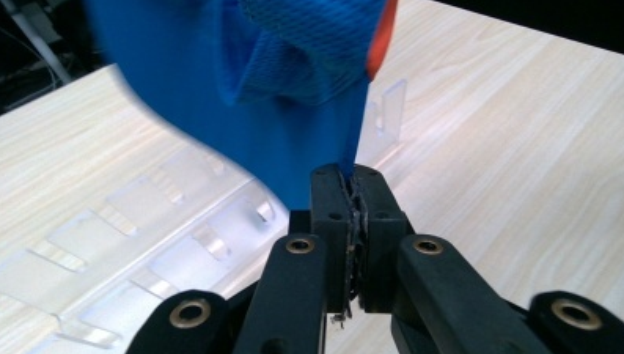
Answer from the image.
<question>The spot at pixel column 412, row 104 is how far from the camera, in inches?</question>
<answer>Around 13.5 inches.</answer>
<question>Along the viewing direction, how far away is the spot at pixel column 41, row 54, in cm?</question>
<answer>Around 134.4 centimetres.</answer>
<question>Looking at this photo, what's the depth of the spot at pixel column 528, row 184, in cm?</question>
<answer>Around 26.8 centimetres.</answer>
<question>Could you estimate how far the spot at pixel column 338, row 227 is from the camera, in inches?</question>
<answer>Around 3.2 inches.</answer>
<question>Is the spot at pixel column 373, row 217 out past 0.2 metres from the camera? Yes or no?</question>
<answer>No.</answer>
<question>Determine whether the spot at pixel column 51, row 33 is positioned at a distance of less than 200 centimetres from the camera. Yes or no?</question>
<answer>Yes.</answer>
